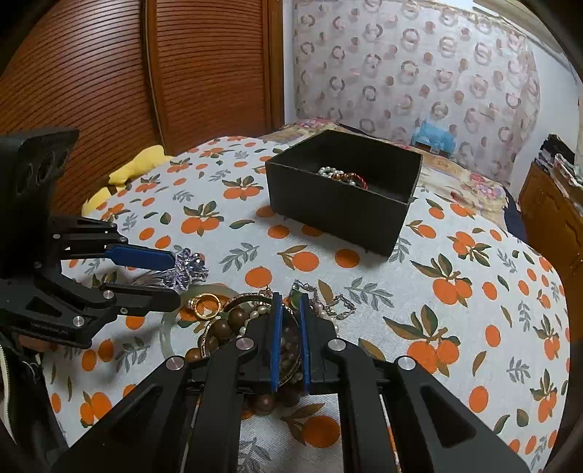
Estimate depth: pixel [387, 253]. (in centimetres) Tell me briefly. The depth of pixel [387, 253] is 17.7 centimetres.
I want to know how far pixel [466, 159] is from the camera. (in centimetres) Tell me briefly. Seen from the camera, pixel [466, 159] lies at a depth of 139.1 centimetres.
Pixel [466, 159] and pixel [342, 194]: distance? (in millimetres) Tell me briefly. A straight line from pixel [466, 159] to pixel [342, 194] would be 2052 millimetres long.
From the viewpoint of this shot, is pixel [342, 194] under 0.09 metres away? Nope
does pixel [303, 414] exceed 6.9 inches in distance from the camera Nope
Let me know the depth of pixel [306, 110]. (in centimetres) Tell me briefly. Measured from the camera, pixel [306, 110] is 199.3 centimetres away.
